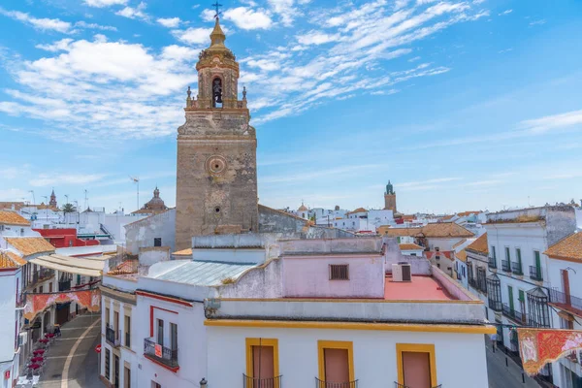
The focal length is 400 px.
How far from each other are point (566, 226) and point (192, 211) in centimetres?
2103

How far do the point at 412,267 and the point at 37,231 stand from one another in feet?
98.6

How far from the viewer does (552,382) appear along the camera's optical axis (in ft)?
64.0

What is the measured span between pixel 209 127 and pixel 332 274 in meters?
15.8

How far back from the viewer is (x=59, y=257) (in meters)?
25.5

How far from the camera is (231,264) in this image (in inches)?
593

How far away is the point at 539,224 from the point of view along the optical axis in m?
20.7

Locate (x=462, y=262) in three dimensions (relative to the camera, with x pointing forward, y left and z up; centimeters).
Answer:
(3594, -1546, -617)

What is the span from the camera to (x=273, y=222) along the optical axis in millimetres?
26219

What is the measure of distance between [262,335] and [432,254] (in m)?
41.1

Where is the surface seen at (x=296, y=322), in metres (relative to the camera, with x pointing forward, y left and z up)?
(10.70, -0.14, -3.46)

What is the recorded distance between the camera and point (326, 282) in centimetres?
1365

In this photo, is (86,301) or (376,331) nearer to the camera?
(376,331)

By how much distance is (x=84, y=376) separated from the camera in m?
19.5

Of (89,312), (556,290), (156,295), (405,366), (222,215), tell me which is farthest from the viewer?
(89,312)

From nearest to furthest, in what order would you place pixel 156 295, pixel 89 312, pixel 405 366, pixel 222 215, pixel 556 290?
1. pixel 405 366
2. pixel 156 295
3. pixel 556 290
4. pixel 222 215
5. pixel 89 312

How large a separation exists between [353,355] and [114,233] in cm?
4683

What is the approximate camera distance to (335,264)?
13.6 metres

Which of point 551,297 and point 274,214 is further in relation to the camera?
point 274,214

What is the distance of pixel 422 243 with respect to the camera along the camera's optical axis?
5141cm

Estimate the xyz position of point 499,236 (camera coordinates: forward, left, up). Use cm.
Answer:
(2577, -1347, -273)

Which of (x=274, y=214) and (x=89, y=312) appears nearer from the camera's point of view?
(x=274, y=214)

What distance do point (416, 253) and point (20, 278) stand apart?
123 ft
